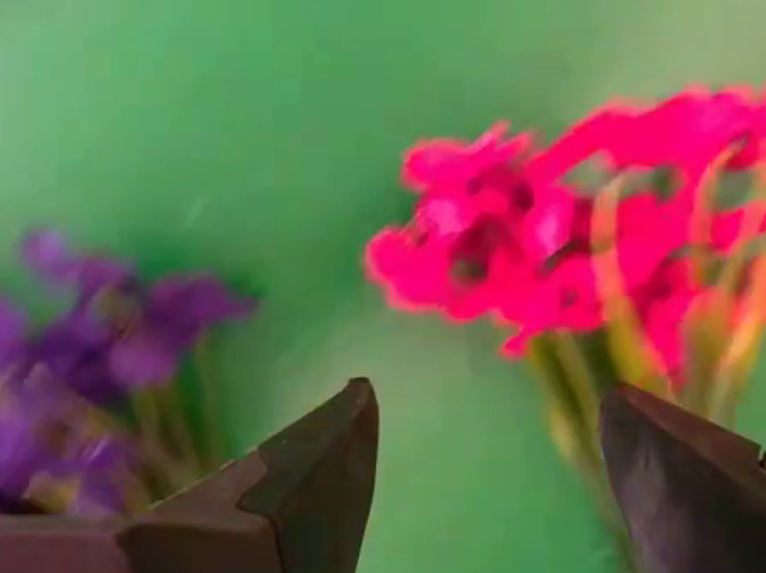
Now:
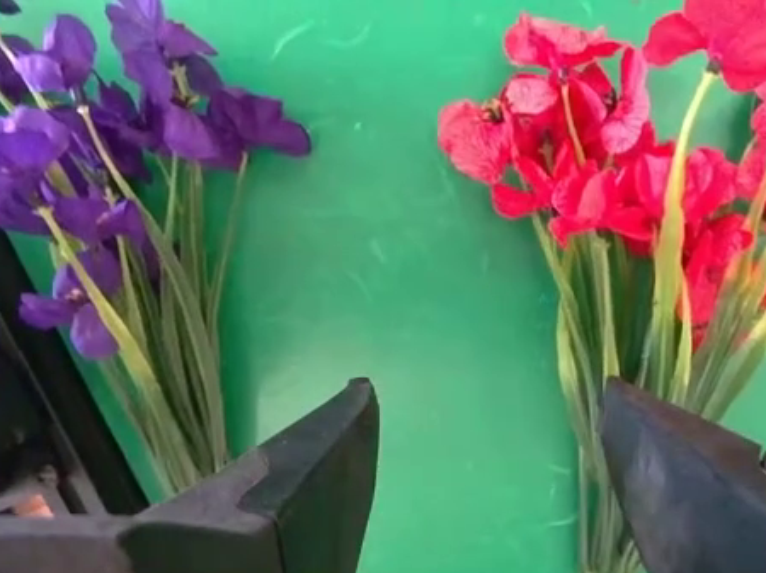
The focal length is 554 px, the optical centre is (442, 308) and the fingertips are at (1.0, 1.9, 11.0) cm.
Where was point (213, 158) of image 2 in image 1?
[166, 368]
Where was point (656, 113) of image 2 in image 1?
[577, 182]
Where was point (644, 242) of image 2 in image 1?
[599, 327]
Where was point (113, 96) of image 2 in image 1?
[57, 335]
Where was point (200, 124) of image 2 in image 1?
[142, 344]
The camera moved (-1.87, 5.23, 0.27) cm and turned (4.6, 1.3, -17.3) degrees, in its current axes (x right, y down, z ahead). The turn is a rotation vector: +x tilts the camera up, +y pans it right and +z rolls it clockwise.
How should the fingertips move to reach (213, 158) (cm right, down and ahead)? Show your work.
In image 1: (166, 368)
Lens distortion: small
Without the rotation = (166, 368) rotated by (-4.6, -1.3, 17.3) degrees = (136, 325)
Disparity in y = 325 - 158 = 167 px
Pixels from centre = 325 - 308 = 17 px
Depth = (focal length * move down - pixels from centre * move ahead) / disparity = (554 * 5.23 - 17 * 0.27) / 167 = (2897.42 - 4.59) / 167 = 2892.83 / 167 = 17.3 cm
Right of the camera = (x - centre x) * depth / focal length = (213 - 442) * 17.3 / 554 = -7.2 cm
Down from the camera = (y - centre y) * depth / focal length = (158 - 308) * 17.3 / 554 = -4.7 cm
From the fingertips = (right, down, depth) - fingertips = (-7.2, -4.7, 17.3) - (1.0, 1.9, 11.0) = (-8.2, -6.6, 6.3) cm
Would closing now pinch that exact spot? no
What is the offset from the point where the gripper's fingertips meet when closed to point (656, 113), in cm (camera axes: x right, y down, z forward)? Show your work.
In image 1: (577, 182)
Lens distortion: small
Without the rotation = (577, 182) rotated by (-4.6, -1.3, 17.3) degrees = (587, 271)
Disparity in y = 271 - 113 = 158 px
Pixels from centre = 271 - 308 = -37 px
Depth = (focal length * move down - pixels from centre * move ahead) / disparity = (554 * 5.23 - (-37) * 0.27) / 158 = (2897.42 - (-9.99)) / 158 = 2907.41 / 158 = 18.4 cm
Right of the camera = (x - centre x) * depth / focal length = (656 - 442) * 18.4 / 554 = 7.1 cm
Down from the camera = (y - centre y) * depth / focal length = (113 - 308) * 18.4 / 554 = -6.5 cm
From the fingertips = (right, down, depth) - fingertips = (7.1, -6.5, 18.4) - (1.0, 1.9, 11.0) = (6.1, -8.4, 7.4) cm
Would closing now pinch that exact spot? no
